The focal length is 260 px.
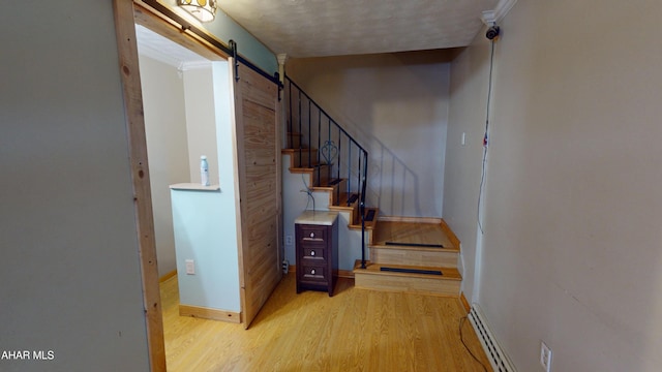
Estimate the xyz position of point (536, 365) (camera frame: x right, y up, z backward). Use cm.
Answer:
(99, -87, -123)

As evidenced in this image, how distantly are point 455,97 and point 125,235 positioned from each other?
10.9 ft

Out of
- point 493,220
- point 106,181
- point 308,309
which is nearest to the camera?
point 106,181

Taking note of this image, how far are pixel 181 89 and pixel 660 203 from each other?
3.53 meters

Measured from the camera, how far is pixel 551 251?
1.14 metres

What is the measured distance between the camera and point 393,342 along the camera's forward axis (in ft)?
6.17

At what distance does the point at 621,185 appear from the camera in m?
0.81

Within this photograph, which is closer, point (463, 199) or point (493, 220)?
point (493, 220)

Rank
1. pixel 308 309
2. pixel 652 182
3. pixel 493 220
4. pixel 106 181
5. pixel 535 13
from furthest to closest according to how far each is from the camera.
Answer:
pixel 308 309, pixel 493 220, pixel 535 13, pixel 106 181, pixel 652 182

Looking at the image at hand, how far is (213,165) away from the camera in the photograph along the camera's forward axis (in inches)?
116

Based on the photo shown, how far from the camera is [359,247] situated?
110 inches

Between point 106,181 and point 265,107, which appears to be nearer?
point 106,181

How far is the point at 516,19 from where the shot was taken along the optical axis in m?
1.50

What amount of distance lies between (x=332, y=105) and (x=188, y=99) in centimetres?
185

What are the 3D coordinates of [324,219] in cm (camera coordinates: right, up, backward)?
(-7, -33, -251)

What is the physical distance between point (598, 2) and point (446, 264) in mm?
2292

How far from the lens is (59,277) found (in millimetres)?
829

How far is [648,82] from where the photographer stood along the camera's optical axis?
73cm

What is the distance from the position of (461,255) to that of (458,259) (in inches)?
4.2

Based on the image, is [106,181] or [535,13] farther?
[535,13]

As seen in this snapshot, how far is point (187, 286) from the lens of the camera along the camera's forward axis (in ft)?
7.02

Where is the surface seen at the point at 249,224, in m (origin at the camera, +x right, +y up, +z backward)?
(-0.67, -0.32, -2.09)

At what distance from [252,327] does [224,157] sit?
1.36 meters
